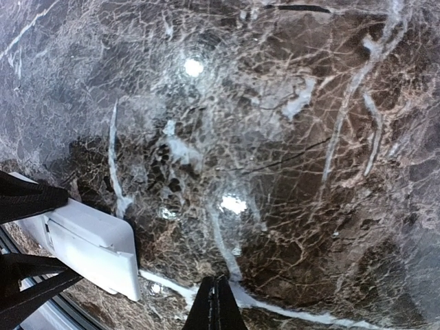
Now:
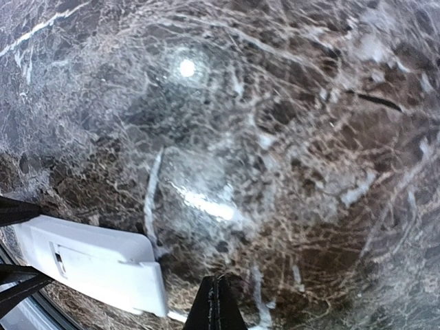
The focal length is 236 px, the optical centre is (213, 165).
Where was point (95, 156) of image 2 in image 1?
[70, 123]
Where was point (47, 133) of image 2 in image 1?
[35, 115]
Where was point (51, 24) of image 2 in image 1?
[34, 24]
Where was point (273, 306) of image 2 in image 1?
[239, 253]
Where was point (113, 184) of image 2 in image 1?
[84, 144]
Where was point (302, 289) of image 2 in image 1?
[265, 228]
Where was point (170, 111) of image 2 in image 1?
[120, 66]
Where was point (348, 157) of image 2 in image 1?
[280, 66]
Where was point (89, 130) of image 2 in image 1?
[65, 102]
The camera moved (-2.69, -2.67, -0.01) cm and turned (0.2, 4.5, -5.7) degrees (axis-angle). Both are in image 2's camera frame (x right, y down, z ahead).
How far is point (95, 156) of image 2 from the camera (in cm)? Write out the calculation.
Match in image 1: (70, 123)
Lens distortion: too large to triangulate
Depth ~ 10.7 cm
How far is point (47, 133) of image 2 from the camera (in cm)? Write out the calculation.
Match in image 1: (35, 115)
Lens distortion: too large to triangulate
Depth ~ 11.9 cm
